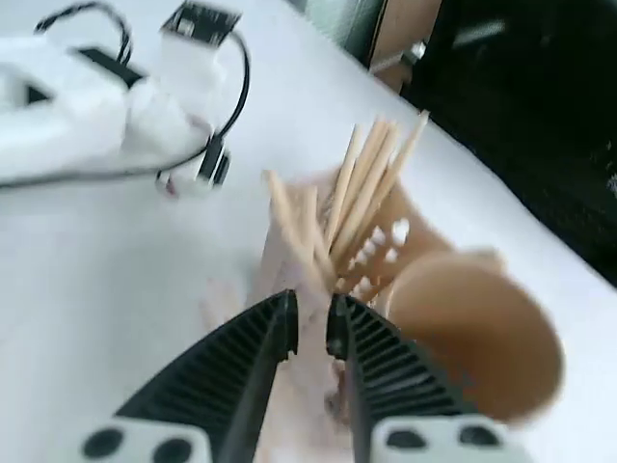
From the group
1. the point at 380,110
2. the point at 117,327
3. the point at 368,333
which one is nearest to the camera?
the point at 368,333

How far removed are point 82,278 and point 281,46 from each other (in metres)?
0.315

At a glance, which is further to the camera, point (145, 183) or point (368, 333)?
point (145, 183)

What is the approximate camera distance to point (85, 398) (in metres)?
0.295

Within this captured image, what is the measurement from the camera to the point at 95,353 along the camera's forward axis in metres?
0.309

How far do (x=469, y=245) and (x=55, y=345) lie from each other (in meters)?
0.353

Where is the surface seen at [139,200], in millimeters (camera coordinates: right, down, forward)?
(-139, -22, 373)

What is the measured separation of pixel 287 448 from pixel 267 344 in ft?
0.667

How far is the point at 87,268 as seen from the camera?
0.336m

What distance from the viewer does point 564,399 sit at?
0.361m

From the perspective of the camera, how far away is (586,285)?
41.7 centimetres

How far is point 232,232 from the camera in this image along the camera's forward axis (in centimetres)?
37.6

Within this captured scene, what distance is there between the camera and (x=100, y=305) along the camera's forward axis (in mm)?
325

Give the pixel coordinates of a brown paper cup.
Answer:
(471, 339)

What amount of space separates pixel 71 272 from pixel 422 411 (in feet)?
1.040

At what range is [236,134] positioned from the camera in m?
0.428

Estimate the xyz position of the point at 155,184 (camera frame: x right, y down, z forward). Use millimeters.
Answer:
(-128, -36, 382)

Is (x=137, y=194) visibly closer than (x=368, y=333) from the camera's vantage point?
No
